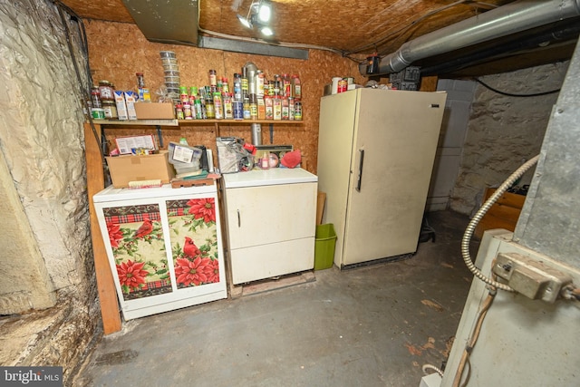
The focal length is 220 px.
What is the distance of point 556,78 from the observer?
2.51 m

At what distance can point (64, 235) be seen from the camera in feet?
4.43

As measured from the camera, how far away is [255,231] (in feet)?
6.02

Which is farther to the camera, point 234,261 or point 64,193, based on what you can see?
point 234,261

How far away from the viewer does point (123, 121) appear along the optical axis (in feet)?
5.49

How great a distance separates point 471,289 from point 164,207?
1.71 m

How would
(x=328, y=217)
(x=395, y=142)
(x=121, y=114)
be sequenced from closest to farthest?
(x=121, y=114) < (x=395, y=142) < (x=328, y=217)

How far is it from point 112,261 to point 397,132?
7.94ft

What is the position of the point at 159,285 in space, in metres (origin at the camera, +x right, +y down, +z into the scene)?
(-0.98, 0.69, 1.64)

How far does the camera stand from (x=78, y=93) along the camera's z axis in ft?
5.27

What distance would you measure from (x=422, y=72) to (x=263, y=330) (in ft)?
10.2

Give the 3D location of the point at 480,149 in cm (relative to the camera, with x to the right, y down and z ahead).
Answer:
(292, -67, 336)

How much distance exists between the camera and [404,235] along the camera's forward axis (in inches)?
91.7

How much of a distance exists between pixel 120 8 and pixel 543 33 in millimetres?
3010

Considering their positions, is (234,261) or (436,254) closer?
(234,261)

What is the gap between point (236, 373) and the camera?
1320 millimetres

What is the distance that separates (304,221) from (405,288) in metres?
1.12

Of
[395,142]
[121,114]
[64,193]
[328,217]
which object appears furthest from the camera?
[328,217]

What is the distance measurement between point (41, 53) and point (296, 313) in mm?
2374

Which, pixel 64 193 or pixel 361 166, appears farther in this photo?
pixel 361 166

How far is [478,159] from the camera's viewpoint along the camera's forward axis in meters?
3.40

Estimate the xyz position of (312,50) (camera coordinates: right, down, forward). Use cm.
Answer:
(23, -149, 229)

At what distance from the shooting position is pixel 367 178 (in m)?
1.98
